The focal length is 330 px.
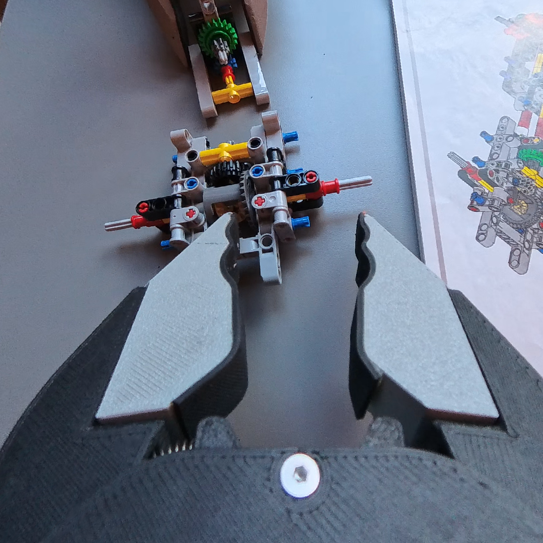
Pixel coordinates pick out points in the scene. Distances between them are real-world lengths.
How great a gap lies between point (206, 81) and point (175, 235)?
0.351 feet

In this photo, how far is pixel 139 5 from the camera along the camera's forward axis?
23.8 centimetres

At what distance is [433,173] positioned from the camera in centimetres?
16.0

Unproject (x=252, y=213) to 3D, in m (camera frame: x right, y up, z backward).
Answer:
(-0.008, 0.028, -0.153)

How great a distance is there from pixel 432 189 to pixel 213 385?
0.14 meters

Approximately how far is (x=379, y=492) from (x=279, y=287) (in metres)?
0.12

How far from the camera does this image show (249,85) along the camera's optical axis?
0.19 m

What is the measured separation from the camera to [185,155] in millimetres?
164

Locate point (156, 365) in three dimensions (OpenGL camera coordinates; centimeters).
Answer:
(-2.4, -2.0, -7.5)

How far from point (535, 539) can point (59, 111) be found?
284 mm

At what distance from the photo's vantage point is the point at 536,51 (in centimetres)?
16.4

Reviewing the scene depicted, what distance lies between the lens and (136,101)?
0.695 feet

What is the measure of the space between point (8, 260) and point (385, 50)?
0.25 meters

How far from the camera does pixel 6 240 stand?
20.0 cm

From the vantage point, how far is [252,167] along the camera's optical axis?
151mm

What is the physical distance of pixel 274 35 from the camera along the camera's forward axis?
206 millimetres

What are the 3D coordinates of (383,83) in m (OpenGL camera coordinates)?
(0.066, 0.111, -0.182)
